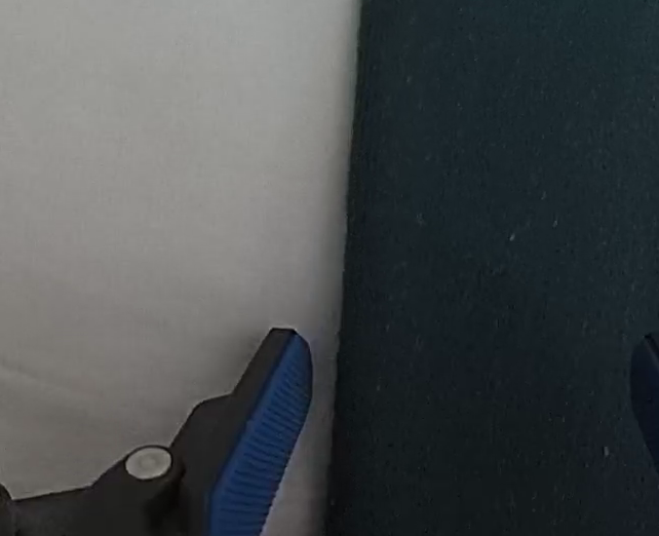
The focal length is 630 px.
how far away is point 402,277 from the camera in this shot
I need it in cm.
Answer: 13.3cm
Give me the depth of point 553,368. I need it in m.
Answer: 0.137m
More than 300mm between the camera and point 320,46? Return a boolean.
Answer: false
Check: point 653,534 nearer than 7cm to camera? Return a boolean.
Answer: false
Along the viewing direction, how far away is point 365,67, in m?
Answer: 0.148m
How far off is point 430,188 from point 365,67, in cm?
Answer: 3.5cm
